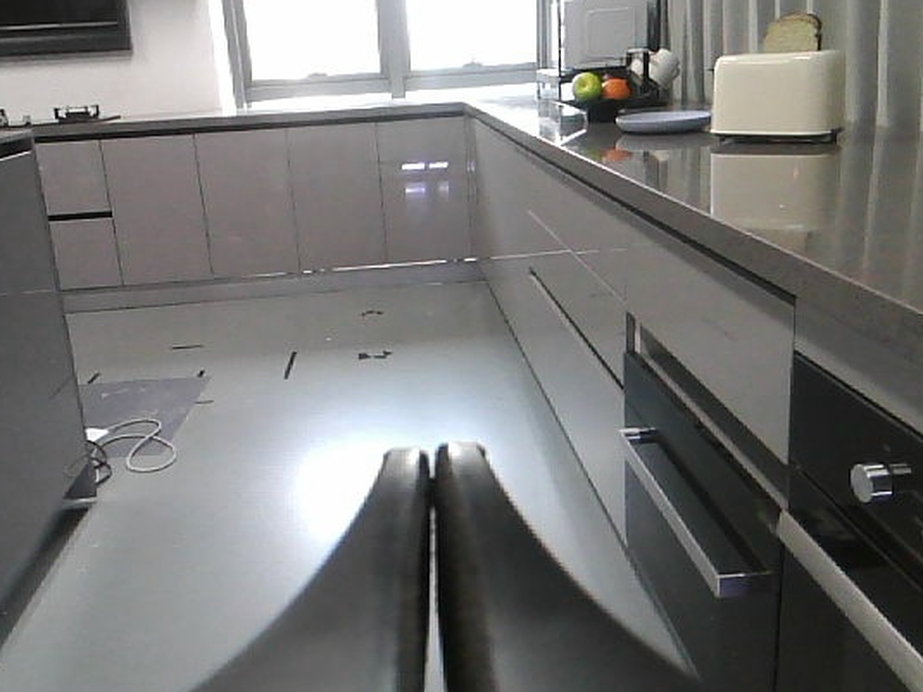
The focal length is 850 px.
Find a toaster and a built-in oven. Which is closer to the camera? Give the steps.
Toaster: pixel (778, 92), depth ≈ 154.7 cm
Built-in oven: pixel (880, 603), depth ≈ 70.5 cm
Comparison: 70.5 < 154.7
Closer: built-in oven
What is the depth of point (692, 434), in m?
1.20
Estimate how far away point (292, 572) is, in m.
1.79
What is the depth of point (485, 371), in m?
2.87
